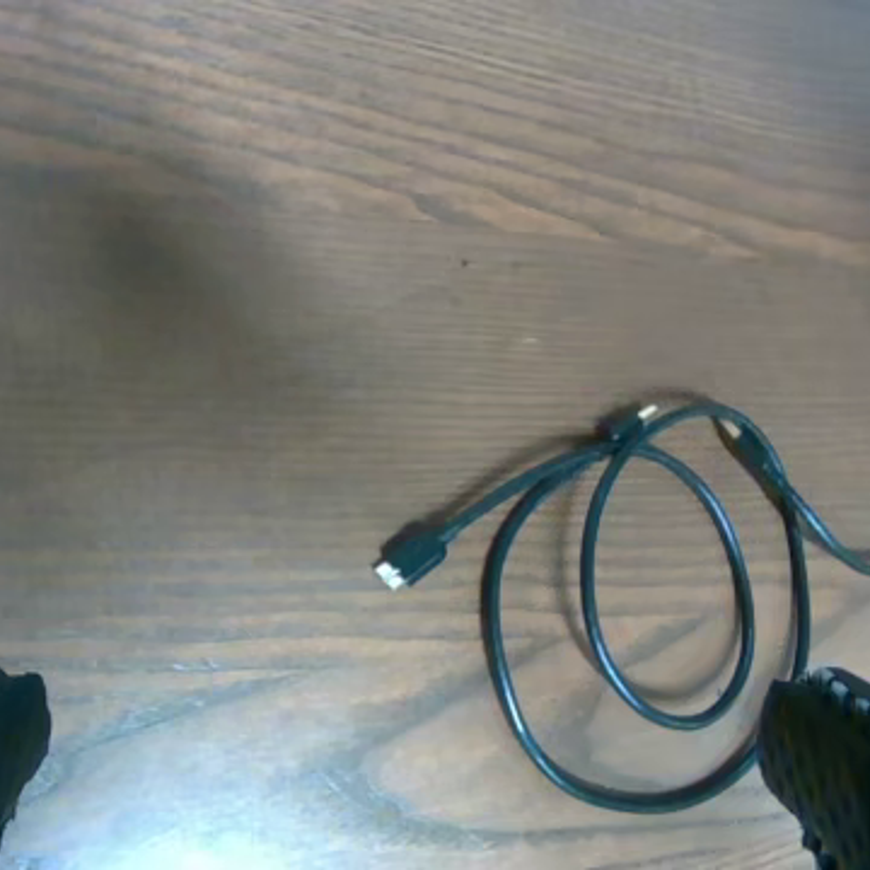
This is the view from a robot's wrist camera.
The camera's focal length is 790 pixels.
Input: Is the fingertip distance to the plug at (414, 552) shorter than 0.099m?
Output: nope
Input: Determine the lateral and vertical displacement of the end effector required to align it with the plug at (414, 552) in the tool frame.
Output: 0.002m to the right, 0.097m down
